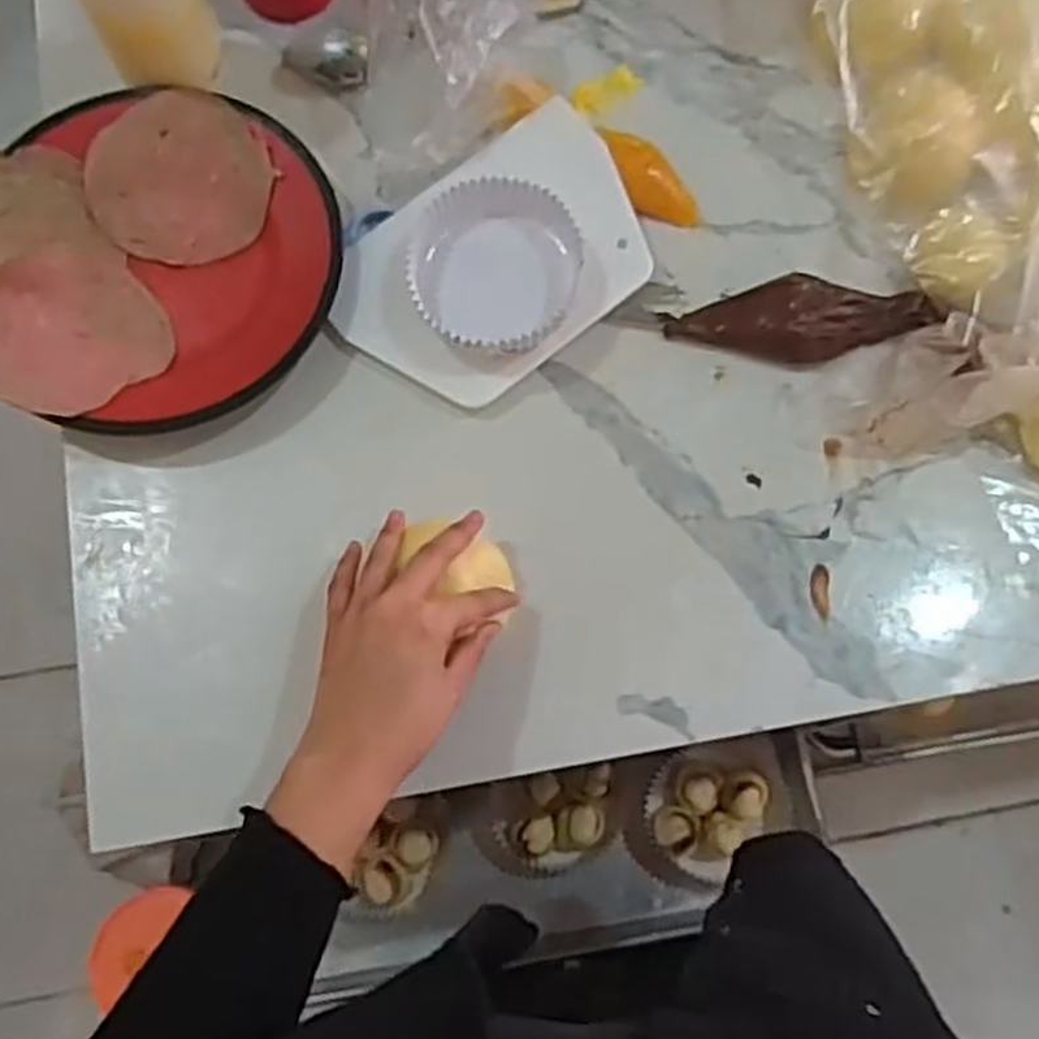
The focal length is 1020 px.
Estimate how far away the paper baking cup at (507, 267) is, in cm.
58.1
